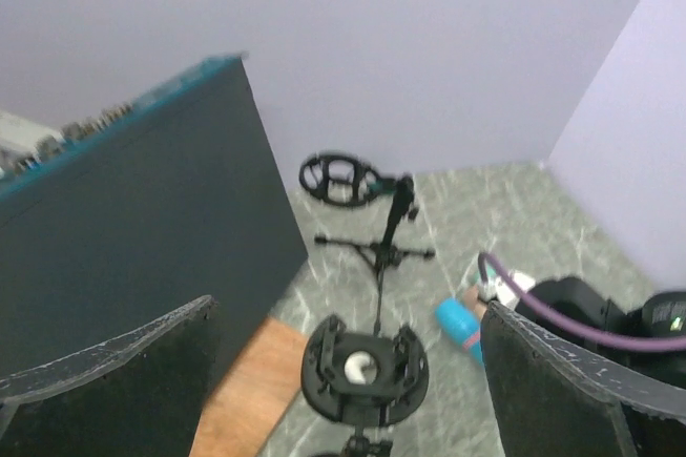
Prompt: how much further forward from the fingertips to the wooden plank
[meters]
Response: 0.12

Prompt: Do we move right or left to line up with the wooden plank?
Response: left

